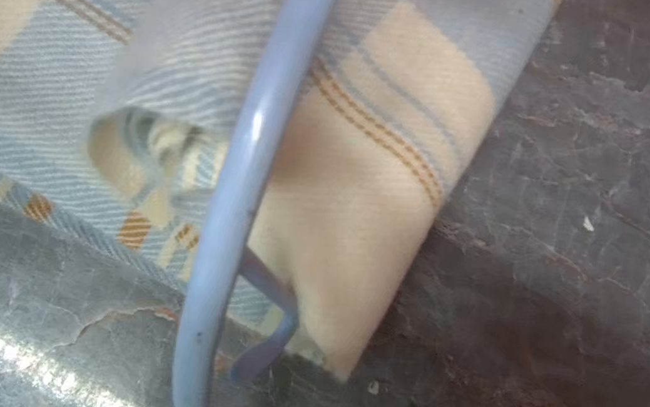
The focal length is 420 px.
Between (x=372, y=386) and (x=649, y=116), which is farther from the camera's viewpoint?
(x=649, y=116)

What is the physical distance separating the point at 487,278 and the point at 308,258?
100mm

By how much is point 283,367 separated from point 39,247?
0.354ft

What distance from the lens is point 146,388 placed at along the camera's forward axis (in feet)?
0.540

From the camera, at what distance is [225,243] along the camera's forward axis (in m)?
0.087

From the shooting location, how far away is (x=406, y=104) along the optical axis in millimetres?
152

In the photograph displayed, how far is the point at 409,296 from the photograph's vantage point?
0.187 m

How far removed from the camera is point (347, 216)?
14.0cm

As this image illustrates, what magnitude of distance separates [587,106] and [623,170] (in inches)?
1.34

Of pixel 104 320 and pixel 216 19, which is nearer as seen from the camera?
pixel 216 19

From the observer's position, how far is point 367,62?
0.495ft

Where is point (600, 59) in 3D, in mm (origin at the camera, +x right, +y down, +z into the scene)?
(144, -71, 224)

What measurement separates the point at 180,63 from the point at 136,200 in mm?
64

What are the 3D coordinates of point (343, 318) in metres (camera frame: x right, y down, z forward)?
(0.006, 0.034, 0.137)

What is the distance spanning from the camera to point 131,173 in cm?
13.9

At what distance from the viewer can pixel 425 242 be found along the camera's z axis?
0.631ft

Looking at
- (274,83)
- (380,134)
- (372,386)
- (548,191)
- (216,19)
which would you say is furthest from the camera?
(548,191)

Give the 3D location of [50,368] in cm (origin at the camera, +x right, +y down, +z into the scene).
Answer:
(-10.6, 5.9, 16.0)

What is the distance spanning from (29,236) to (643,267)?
0.906ft

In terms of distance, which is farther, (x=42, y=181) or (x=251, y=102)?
(x=42, y=181)

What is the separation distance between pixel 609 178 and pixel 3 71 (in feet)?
0.875

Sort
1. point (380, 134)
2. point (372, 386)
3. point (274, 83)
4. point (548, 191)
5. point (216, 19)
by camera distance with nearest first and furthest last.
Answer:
point (274, 83) → point (216, 19) → point (380, 134) → point (372, 386) → point (548, 191)

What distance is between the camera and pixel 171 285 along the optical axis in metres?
0.170
